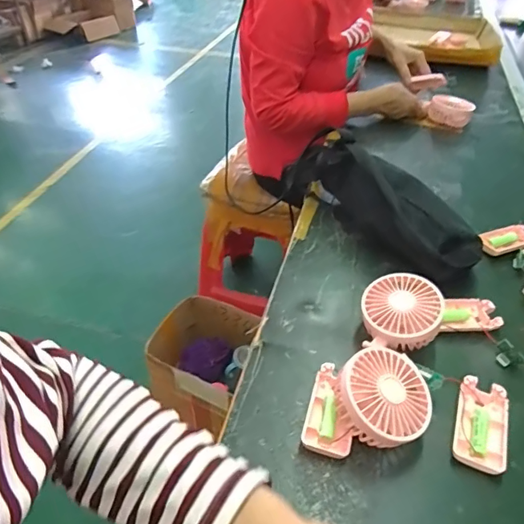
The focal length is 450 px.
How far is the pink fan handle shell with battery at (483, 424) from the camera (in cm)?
44.4
